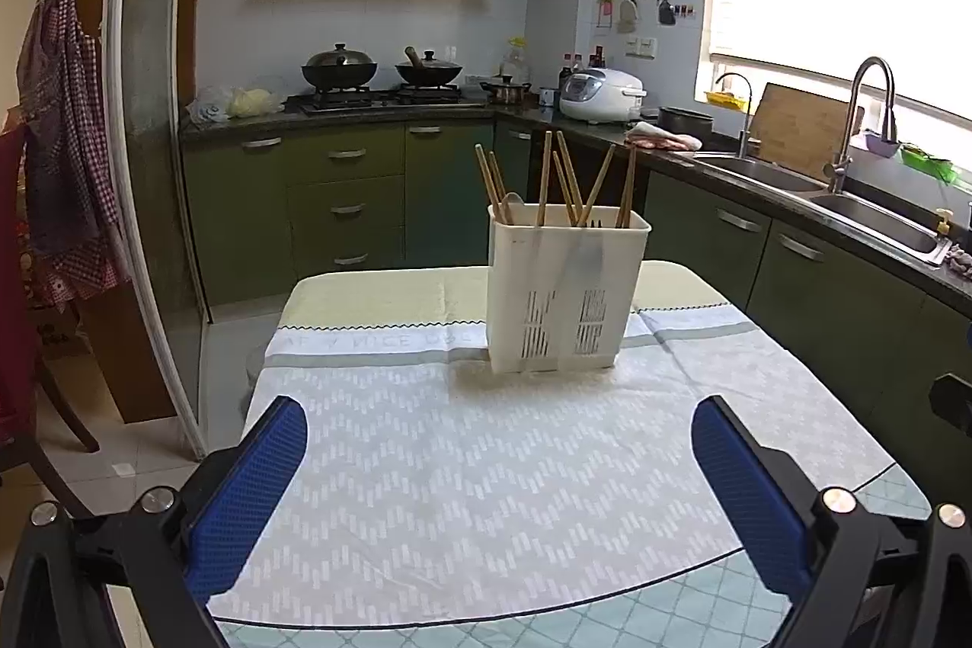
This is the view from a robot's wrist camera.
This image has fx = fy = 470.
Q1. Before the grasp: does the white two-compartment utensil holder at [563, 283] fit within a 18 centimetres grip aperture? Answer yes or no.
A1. yes

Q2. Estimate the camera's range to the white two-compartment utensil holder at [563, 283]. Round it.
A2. Roughly 17 inches.

